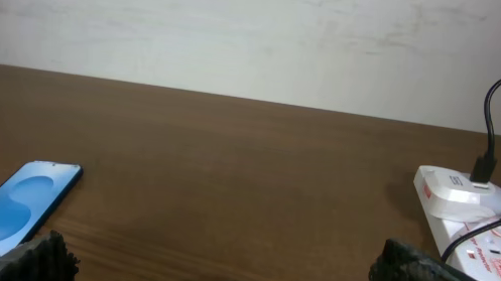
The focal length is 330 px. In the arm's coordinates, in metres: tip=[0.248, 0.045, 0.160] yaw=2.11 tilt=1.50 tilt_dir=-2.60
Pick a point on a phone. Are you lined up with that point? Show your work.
Phone: pixel (3, 223)
Going straight down, the gripper lands: below the image
Gap right in the image ≈ -0.215 m
Gap up in the image ≈ 0.167 m
Image right, in the arm's axes = (cos(yaw), sin(yaw)) = (cos(2.11), sin(2.11)) = (-0.513, 0.858)
Image up, in the arm's axes = (-sin(yaw), cos(yaw)) = (-0.858, -0.513)
Move = gap right × image right + gap up × image up = -0.215 × (-0.513, 0.858) + 0.167 × (-0.858, -0.513) = (-0.033, -0.270) m
New position = tip + move = (0.248, 0.045) + (-0.033, -0.270) = (0.215, -0.225) m
Distance to move = √((-0.033)² + (-0.270)²) = 0.272 m
Lined up (within 0.02 m)? 0.272 ≥ 0.02, so no
